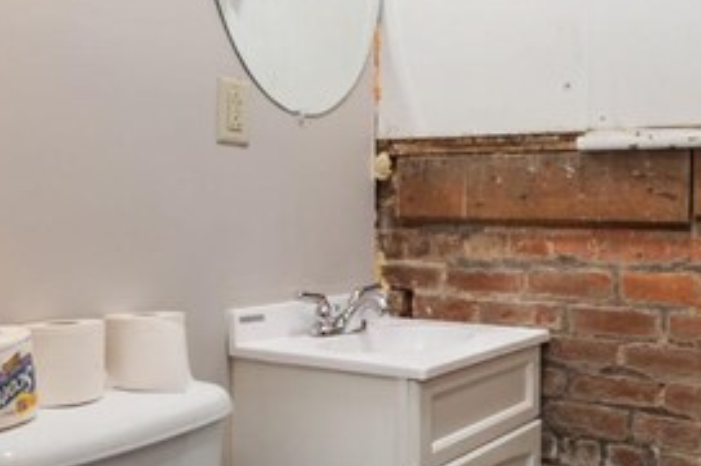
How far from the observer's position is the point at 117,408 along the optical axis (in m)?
1.07

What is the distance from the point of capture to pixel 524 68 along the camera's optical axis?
165cm

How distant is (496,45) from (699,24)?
1.51ft

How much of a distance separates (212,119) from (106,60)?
226mm

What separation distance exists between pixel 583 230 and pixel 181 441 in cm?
94

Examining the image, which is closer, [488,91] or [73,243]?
[73,243]

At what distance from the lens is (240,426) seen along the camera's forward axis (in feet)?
4.80

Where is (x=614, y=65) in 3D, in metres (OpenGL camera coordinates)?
(0.57, 0.36, -1.53)

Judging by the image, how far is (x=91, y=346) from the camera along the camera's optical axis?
110 cm

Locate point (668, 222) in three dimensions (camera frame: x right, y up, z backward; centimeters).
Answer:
(66, 2, -143)

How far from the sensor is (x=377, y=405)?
1245 millimetres

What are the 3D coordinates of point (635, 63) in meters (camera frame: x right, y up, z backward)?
(0.61, 0.36, -1.50)

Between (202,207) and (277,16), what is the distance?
0.45 m

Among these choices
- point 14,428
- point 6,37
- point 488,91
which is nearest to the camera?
point 14,428

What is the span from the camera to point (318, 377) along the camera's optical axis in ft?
4.40

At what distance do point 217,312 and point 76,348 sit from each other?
15.2 inches

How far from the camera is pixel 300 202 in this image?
64.7 inches

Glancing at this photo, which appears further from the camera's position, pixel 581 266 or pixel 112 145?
pixel 581 266

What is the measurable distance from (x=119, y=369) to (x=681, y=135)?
111 cm

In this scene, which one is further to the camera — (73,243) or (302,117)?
(302,117)

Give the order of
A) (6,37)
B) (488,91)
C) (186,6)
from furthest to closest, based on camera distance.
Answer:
(488,91), (186,6), (6,37)

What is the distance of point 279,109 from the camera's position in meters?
1.60

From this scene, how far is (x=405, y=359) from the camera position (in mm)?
1273
